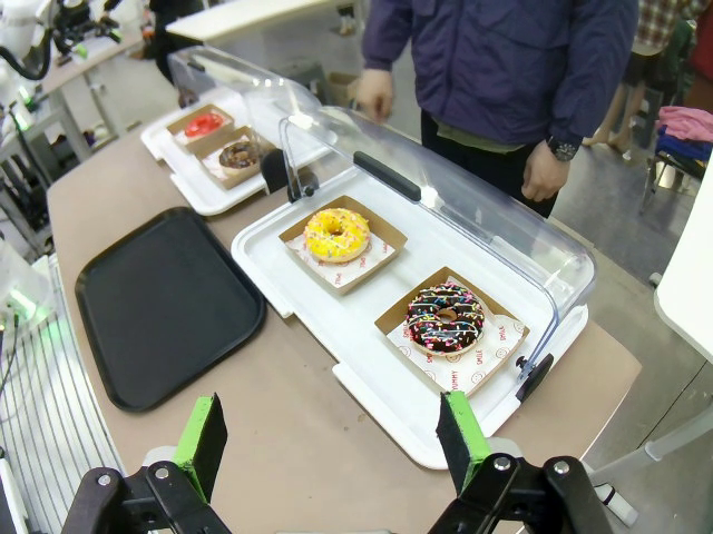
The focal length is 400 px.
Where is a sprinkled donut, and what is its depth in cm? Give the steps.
Position in the image: (447, 300)
Endpoints: (408, 331), (482, 308)
Span in the image = √((482 − 408)² + (331 − 308)²) = 77 px
Real span ≈ 9.1 cm
Depth = focal length × real span ÷ span in the image = 400 × 9.1 ÷ 77 = 47.3 cm
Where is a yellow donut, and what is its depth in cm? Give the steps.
Position in the image: (338, 233)
Endpoints: (304, 235), (369, 235)
Span in the image = 369 − 304 = 65 px
Real span ≈ 9.1 cm
Depth = focal length × real span ÷ span in the image = 400 × 9.1 ÷ 65 = 56.0 cm
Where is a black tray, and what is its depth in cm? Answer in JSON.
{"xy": [169, 305], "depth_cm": 56.4}
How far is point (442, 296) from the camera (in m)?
0.47
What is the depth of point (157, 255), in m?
0.63
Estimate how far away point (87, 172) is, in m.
0.84
